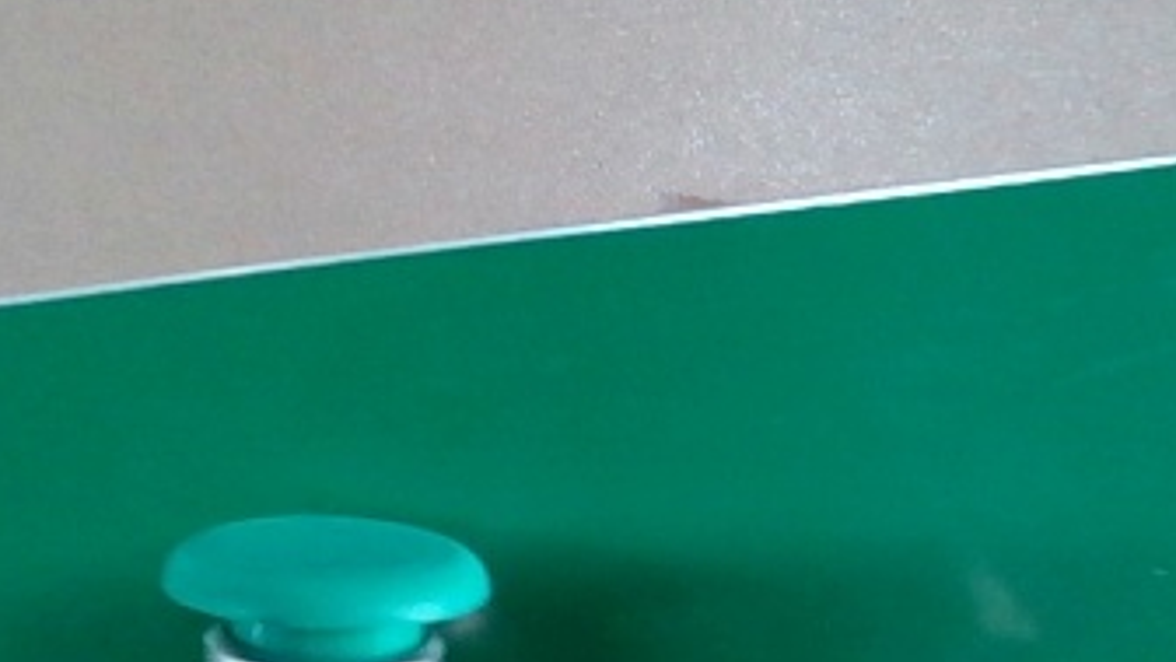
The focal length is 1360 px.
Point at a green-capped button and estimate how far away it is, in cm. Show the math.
Pixel: (316, 593)
Opposite edges: (166, 593), (488, 593)
Size in pixels = 488 − 166 = 322 px
True size ≈ 3.9 cm
Depth = focal length × true size ÷ size in pixels = 1360 × 3.9 ÷ 322 = 16.5 cm
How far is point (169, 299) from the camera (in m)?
0.179
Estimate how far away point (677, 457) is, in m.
0.179
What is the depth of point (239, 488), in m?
0.181
